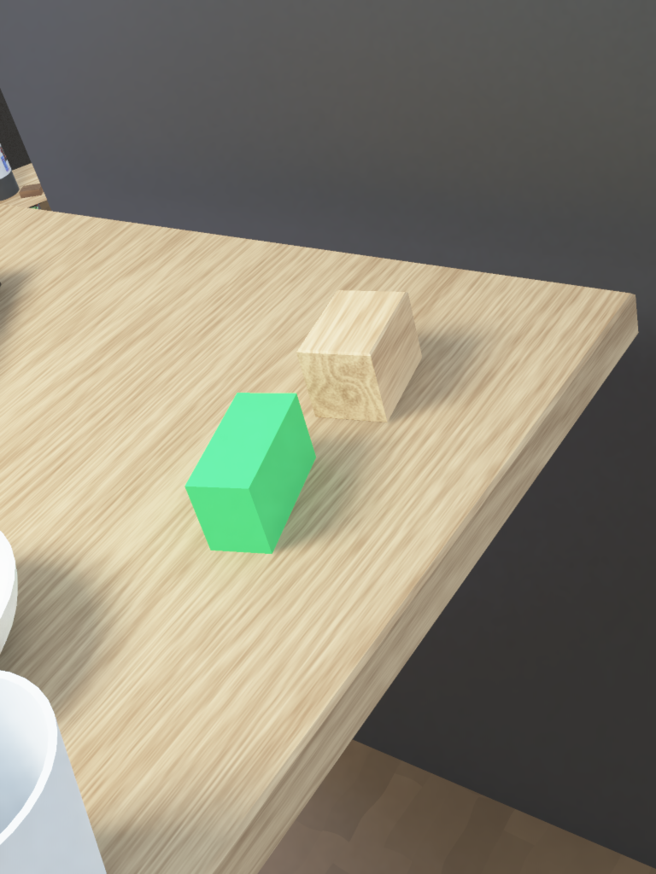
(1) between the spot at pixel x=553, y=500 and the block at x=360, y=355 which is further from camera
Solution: the spot at pixel x=553, y=500
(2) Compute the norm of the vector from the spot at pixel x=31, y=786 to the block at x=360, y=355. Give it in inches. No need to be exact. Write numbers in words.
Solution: ten inches
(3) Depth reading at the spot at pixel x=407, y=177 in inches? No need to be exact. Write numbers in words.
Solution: thirty inches
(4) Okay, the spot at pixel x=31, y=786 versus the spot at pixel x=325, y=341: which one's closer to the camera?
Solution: the spot at pixel x=31, y=786
